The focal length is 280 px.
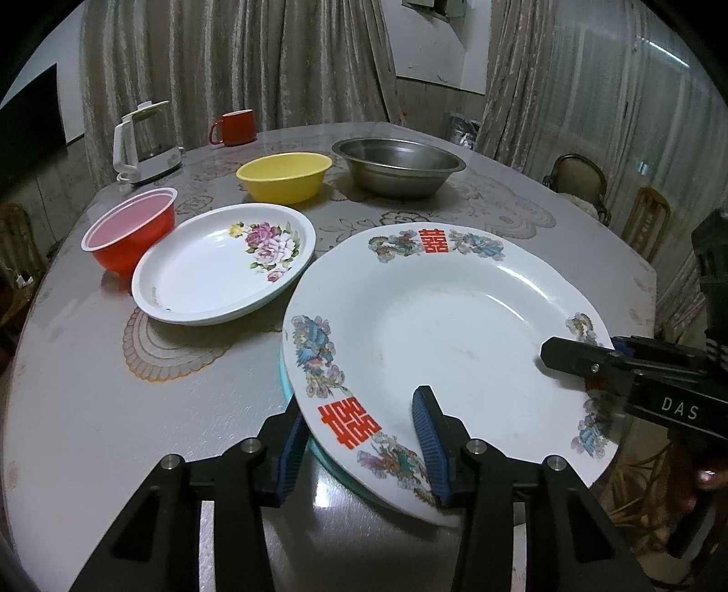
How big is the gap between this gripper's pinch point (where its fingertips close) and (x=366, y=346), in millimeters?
24

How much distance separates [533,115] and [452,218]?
239.4 cm

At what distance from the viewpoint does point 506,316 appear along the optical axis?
0.17 meters

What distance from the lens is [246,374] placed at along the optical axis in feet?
0.50

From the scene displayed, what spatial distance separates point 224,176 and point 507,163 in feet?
8.19

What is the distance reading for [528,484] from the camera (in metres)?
0.06

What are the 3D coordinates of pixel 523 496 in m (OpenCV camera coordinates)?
(0.048, 0.053, 0.060)

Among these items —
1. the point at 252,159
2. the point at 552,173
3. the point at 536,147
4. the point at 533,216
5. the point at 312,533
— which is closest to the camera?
the point at 312,533

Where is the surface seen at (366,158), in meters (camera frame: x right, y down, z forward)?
(0.007, -0.230, 0.358)

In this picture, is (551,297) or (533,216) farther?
(533,216)

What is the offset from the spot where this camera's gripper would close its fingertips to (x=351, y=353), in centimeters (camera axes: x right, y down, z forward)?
(-0.4, -1.8, 0.2)

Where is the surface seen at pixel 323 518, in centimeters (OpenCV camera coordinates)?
(-1.7, 9.2, 10.3)

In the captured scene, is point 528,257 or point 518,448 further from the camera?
point 528,257

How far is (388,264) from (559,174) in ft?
7.32

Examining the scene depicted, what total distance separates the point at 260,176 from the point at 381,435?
1.130ft

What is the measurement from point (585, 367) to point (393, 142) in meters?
0.40

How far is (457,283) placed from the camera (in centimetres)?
18.4

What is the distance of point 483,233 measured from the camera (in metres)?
0.19

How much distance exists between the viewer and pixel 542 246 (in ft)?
0.94

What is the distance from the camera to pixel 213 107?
1.14 metres

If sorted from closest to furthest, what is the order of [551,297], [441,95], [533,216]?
[551,297] → [533,216] → [441,95]

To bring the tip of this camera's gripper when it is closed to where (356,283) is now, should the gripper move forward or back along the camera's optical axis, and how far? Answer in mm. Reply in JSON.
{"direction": "forward", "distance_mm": 27}

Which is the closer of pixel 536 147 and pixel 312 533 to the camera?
pixel 312 533

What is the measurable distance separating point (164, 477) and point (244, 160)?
54.2cm

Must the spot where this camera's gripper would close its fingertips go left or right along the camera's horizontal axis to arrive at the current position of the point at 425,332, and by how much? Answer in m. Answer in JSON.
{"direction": "right", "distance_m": 0.037}

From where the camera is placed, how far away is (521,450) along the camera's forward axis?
10.6 centimetres

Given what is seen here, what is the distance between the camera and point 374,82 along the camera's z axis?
4.445 feet
